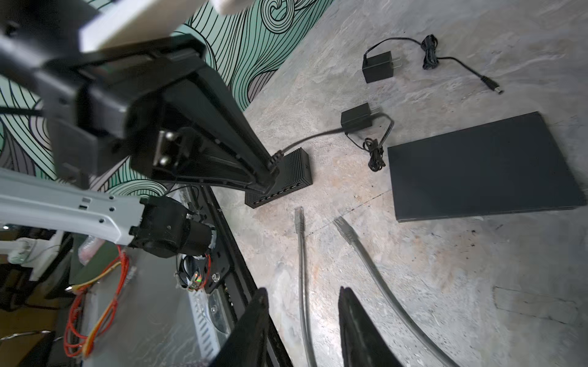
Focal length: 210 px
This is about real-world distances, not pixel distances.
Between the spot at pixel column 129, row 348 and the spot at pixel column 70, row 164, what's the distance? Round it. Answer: About 57 centimeters.
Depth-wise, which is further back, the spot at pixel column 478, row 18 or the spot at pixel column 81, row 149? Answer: The spot at pixel column 478, row 18.
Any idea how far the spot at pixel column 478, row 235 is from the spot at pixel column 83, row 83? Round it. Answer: About 33 centimeters.
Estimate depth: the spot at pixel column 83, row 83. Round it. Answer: About 8 centimeters.
